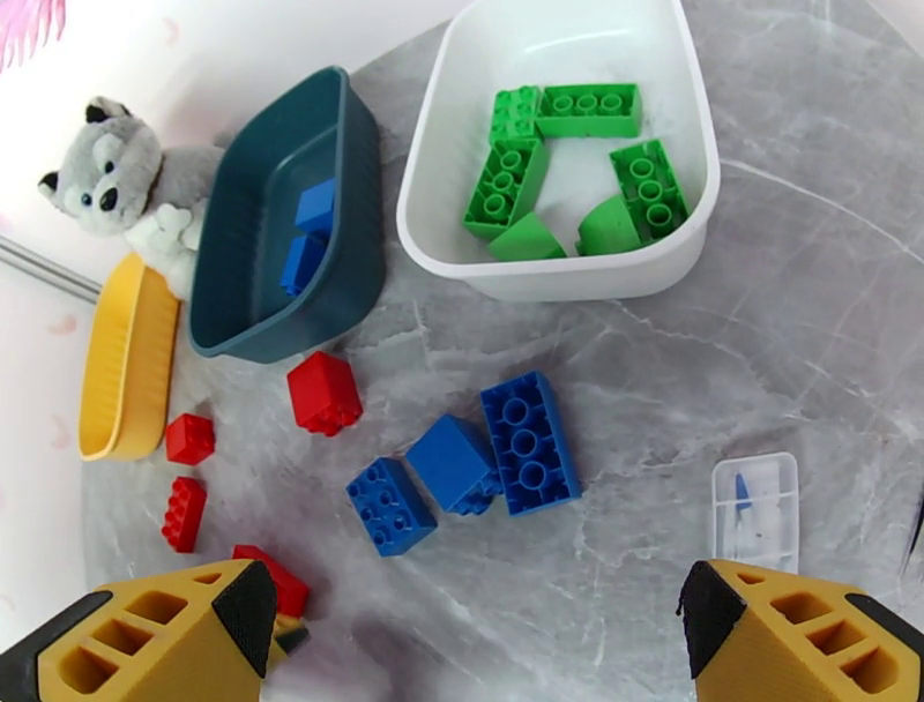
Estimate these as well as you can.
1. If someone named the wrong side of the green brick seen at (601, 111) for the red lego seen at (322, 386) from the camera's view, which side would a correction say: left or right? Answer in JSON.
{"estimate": "left"}
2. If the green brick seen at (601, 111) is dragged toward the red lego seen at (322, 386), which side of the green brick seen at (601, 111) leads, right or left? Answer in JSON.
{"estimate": "left"}
